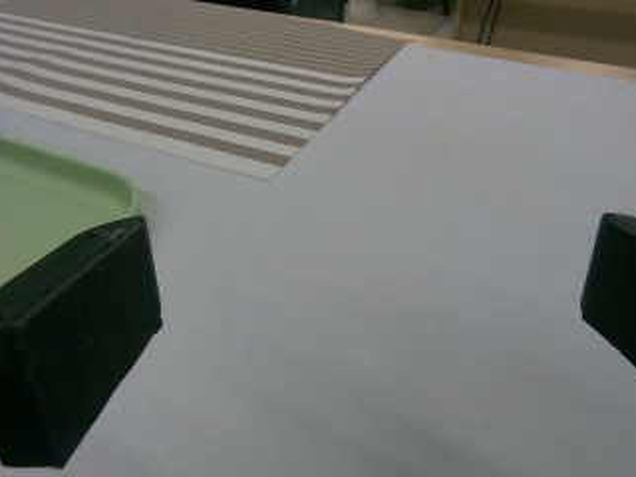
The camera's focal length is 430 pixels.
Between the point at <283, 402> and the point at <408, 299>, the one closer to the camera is the point at <283, 402>.
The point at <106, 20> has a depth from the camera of 0.448m.
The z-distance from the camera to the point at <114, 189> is 0.212m.
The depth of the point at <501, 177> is 0.229m.
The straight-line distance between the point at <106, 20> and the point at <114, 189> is 0.330m.
